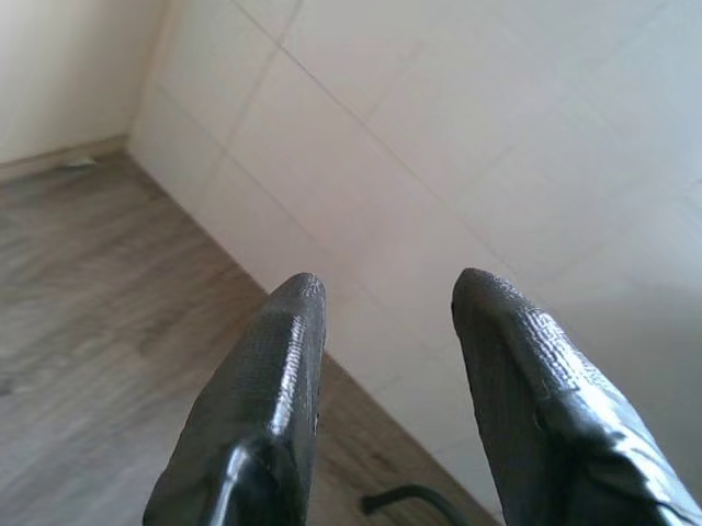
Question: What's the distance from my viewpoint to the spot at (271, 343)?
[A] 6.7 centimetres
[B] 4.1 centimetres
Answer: A

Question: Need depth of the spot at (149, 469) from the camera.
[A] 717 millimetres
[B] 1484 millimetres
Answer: A

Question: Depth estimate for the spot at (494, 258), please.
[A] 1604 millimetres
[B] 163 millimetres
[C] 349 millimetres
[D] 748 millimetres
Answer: D

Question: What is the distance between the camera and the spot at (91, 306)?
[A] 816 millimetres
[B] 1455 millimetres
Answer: A

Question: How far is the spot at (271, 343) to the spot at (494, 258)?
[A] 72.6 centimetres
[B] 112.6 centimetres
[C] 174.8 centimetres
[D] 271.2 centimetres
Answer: A

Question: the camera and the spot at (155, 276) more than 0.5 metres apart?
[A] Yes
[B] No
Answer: A

